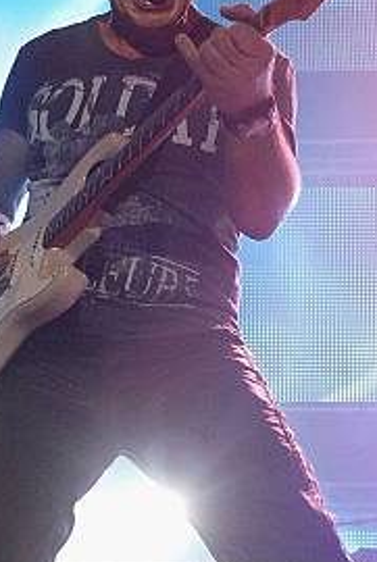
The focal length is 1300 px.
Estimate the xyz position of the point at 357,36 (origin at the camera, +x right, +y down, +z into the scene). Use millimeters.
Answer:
(1012, -1462, 8057)

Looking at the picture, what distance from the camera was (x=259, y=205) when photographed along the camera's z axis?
7.68 ft

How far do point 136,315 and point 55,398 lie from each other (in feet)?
0.66

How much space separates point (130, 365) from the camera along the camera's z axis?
86.5 inches

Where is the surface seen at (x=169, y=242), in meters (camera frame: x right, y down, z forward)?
(-0.03, -0.07, 2.32)

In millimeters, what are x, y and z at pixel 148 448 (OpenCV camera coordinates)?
(-67, 285, 2202)

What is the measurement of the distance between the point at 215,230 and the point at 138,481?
7282mm

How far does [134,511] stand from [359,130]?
3.23m

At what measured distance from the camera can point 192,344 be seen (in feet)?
7.23

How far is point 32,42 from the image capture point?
266 cm

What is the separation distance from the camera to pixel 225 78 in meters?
2.08

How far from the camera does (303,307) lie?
8706 mm

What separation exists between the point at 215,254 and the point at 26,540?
24.2 inches

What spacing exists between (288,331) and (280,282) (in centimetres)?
34

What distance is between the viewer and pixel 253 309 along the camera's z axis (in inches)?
346

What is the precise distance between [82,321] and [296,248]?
21.5 feet

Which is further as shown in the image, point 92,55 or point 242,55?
point 92,55

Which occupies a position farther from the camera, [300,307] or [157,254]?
[300,307]

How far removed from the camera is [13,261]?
7.78 ft

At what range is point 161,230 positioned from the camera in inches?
91.7

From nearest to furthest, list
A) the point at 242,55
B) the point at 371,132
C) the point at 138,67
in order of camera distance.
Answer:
the point at 242,55 < the point at 138,67 < the point at 371,132

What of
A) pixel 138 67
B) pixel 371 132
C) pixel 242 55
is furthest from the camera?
pixel 371 132
